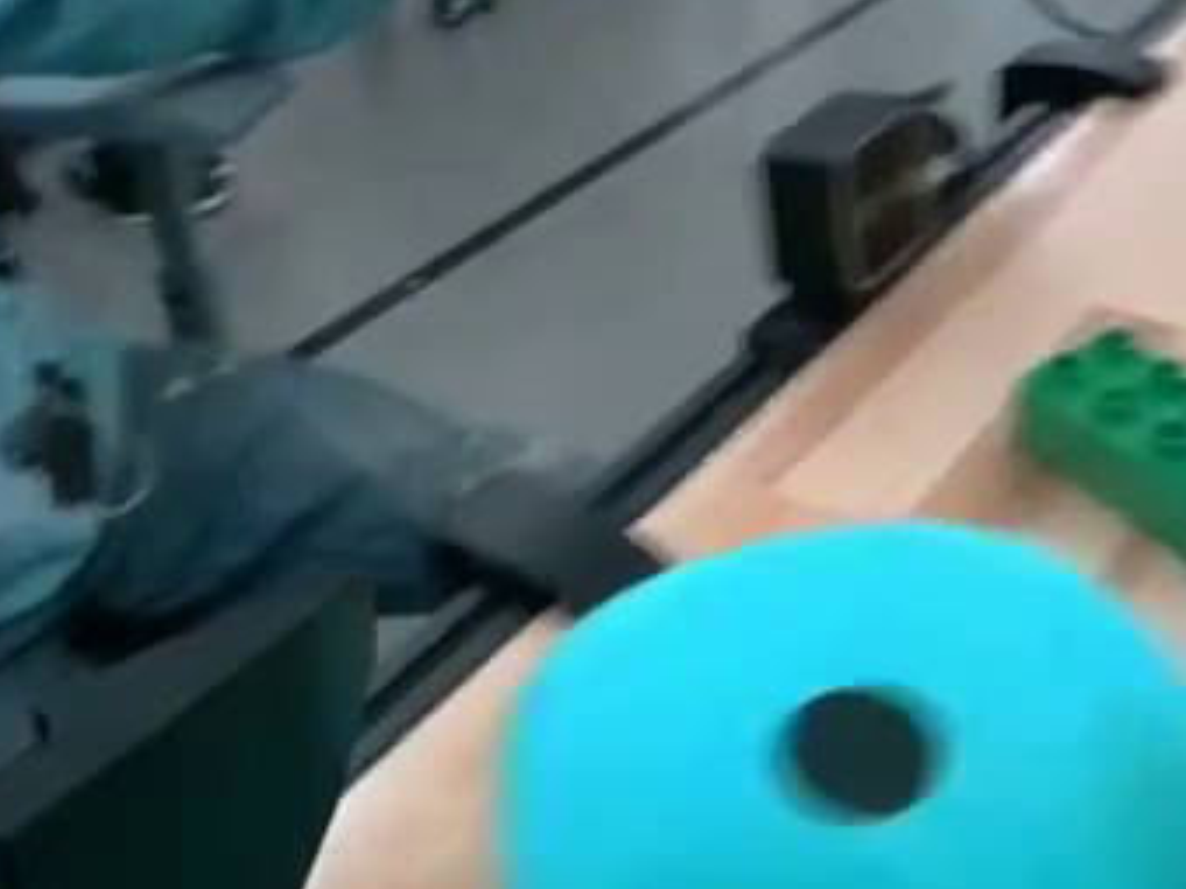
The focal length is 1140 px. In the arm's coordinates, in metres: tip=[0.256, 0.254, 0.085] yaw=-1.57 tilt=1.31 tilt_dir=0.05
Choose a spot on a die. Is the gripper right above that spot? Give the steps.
Die: at (869, 778)
Where the gripper would land: (817, 753)
Offset right in the picture ≈ 0.005 m
Offset up in the picture ≈ -0.004 m
Picture right, in the arm's axes = (cos(yaw), sin(yaw)) = (cos(-1.57), sin(-1.57)) = (0.001, -1.000)
Picture up, in the arm's axes = (-sin(yaw), cos(yaw)) = (1.000, 0.001)
Move = offset right × picture right + offset up × picture up = 0.005 × (0.001, -1.000) + (-0.004) × (1.000, 0.001) = (-0.004, -0.005) m
New position = tip + move = (0.256, 0.254) + (-0.004, -0.005) = (0.252, 0.249) m
Length of the move = √((-0.004)² + (-0.005)²) = 0.006 m
Lined up (within 0.02 m)? 0.006 < 0.02, so yes
